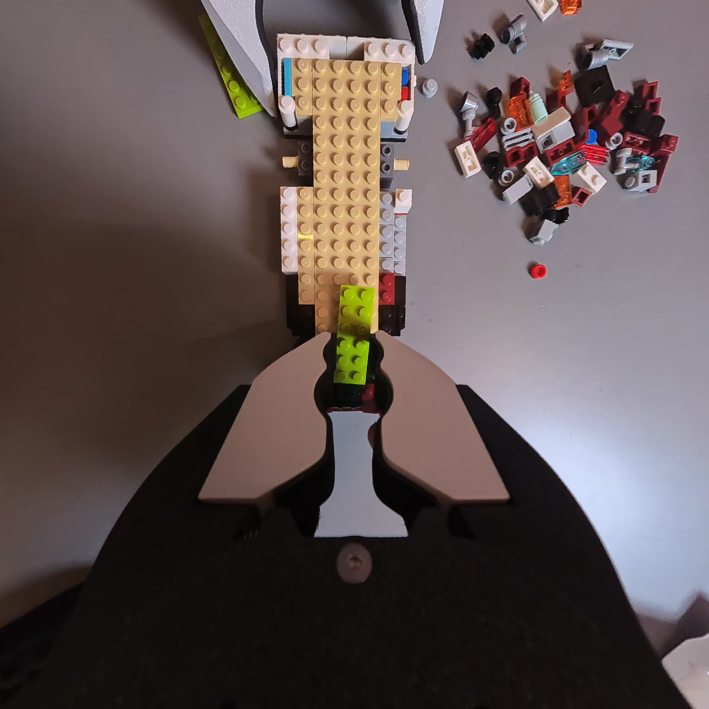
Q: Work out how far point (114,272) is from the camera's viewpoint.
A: 0.162 m
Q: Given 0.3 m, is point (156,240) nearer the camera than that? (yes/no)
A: yes
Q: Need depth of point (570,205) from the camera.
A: 0.169 m
